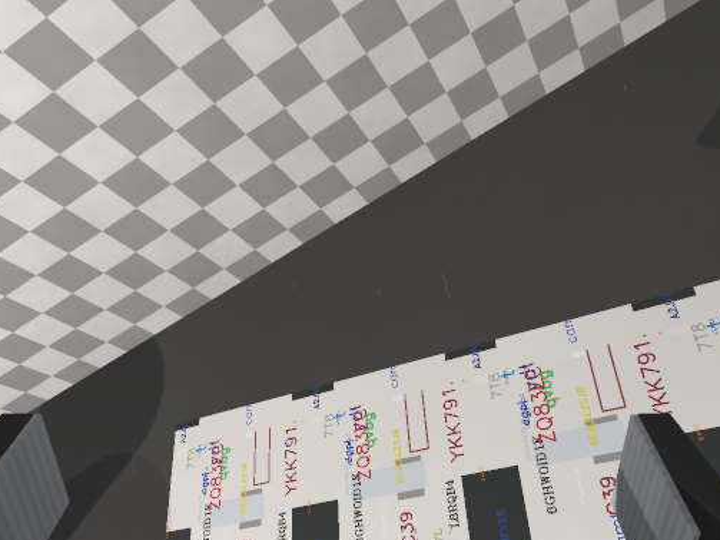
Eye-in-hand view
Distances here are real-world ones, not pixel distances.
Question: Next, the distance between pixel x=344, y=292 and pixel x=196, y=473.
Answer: Just about 105 mm.

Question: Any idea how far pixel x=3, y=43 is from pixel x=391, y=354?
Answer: Best guess: 445 mm.

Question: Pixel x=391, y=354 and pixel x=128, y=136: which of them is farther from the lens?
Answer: The farther one is pixel x=128, y=136.

